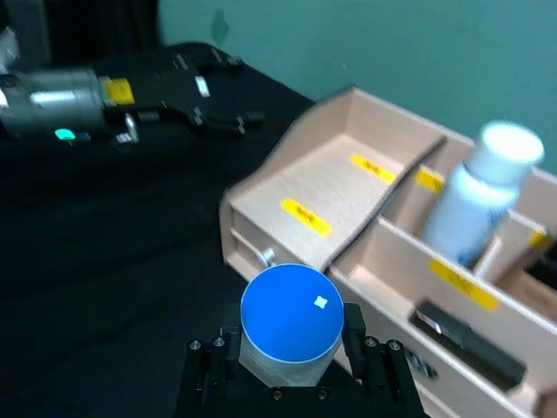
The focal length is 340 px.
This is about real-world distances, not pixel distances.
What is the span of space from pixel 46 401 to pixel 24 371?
0.112 feet

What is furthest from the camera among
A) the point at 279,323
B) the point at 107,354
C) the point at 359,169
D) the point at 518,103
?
the point at 518,103

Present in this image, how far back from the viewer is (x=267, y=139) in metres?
0.528

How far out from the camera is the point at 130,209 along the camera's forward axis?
400mm

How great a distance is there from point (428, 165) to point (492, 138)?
9.6cm

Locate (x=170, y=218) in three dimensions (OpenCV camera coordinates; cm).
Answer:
(-12.2, 1.0, 39.6)

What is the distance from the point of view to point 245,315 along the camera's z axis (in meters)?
0.153

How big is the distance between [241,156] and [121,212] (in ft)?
0.590

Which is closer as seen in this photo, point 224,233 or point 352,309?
point 352,309

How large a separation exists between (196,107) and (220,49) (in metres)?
0.524

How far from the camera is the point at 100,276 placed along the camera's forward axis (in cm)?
33.4

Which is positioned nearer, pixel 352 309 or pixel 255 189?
pixel 352 309

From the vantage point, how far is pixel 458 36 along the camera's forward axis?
41.2 cm

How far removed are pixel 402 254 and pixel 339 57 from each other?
1.314ft

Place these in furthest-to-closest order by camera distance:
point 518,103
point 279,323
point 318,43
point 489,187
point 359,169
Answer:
1. point 318,43
2. point 518,103
3. point 359,169
4. point 489,187
5. point 279,323

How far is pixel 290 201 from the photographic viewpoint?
0.308m

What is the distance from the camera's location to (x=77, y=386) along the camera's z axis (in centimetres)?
26.5

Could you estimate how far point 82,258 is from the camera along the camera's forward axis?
1.143ft

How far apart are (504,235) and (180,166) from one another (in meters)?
0.375

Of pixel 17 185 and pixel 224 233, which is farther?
pixel 17 185

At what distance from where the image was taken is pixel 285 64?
64.8 cm

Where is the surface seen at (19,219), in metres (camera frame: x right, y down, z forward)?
(-0.286, 0.012, 0.379)

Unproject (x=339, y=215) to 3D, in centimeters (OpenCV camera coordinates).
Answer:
(5.6, 0.6, 30.0)
